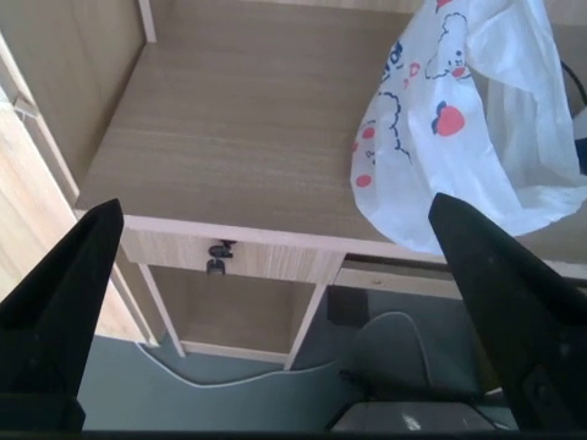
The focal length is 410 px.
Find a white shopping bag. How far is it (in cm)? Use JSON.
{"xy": [457, 135], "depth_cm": 35.0}
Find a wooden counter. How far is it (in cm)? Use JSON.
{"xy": [213, 122], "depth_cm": 53.8}
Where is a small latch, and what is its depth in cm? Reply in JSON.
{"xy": [217, 254], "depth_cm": 49.1}
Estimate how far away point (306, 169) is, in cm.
49.2
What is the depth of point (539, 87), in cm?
46.6
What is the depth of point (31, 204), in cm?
54.4
